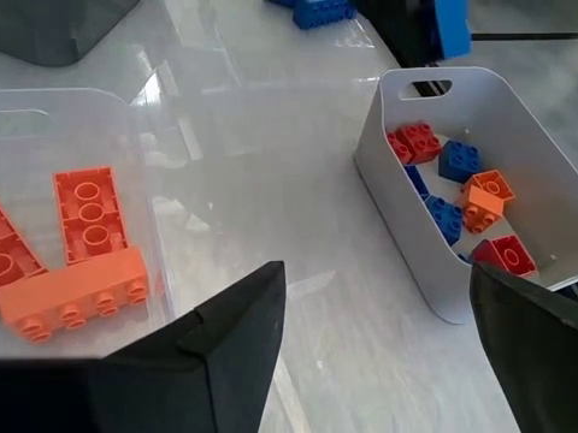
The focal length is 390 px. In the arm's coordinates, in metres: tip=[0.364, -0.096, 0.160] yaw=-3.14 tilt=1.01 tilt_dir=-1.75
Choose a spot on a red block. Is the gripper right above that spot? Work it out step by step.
Red block: at (500, 251)
Going straight down, the gripper lands at: (282, 398)
Gap right in the picture ~ 0.145 m
Gap up in the picture ~ 0.100 m
Picture right, in the arm's axes = (cos(yaw), sin(yaw)) = (cos(-3.14), sin(-3.14)) = (-1.000, -0.002)
Picture up, in the arm's axes = (-sin(yaw), cos(yaw)) = (0.002, -1.000)
Move = gap right * picture right + gap up * picture up = 0.145 * (-1.000, -0.002) + 0.100 * (0.002, -1.000) = (-0.145, -0.100) m
Goal = tip + move = (0.364, -0.096) + (-0.145, -0.100) = (0.219, -0.196) m
Distance to move = sqrt((-0.145)**2 + (-0.100)**2) = 0.176 m
Lined up (within 0.02 m)? 0.176 >= 0.02, so no
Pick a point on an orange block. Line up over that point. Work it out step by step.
Orange block: at (47, 302)
Going straight down, the gripper lands at: (282, 398)
Gap right in the picture ~ -0.123 m
Gap up in the picture ~ 0.026 m
Picture right, in the arm's axes = (cos(yaw), sin(yaw)) = (cos(-3.14), sin(-3.14)) = (-1.000, -0.002)
Picture up, in the arm's axes = (-sin(yaw), cos(yaw)) = (0.002, -1.000)
Move = gap right * picture right + gap up * picture up = -0.123 * (-1.000, -0.002) + 0.026 * (0.002, -1.000) = (0.123, -0.026) m
Goal = tip + move = (0.364, -0.096) + (0.123, -0.026) = (0.487, -0.122) m
Distance to move = sqrt(0.123**2 + (-0.026)**2) = 0.126 m
Lined up before moving (within 0.02 m)? 0.126 >= 0.02, so no
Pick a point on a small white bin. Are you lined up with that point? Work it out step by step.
Small white bin: at (570, 230)
Going straight down, the gripper lands at: (282, 398)
Gap right in the picture ~ 0.217 m
Gap up in the picture ~ 0.130 m
Picture right, in the arm's axes = (cos(yaw), sin(yaw)) = (cos(-3.14), sin(-3.14)) = (-1.000, -0.002)
Picture up, in the arm's axes = (-sin(yaw), cos(yaw)) = (0.002, -1.000)
Move = gap right * picture right + gap up * picture up = 0.217 * (-1.000, -0.002) + 0.130 * (0.002, -1.000) = (-0.217, -0.130) m
Goal = tip + move = (0.364, -0.096) + (-0.217, -0.130) = (0.147, -0.226) m
Distance to move = sqrt((-0.217)**2 + (-0.130)**2) = 0.253 m
Lined up (within 0.02 m)? 0.253 >= 0.02, so no
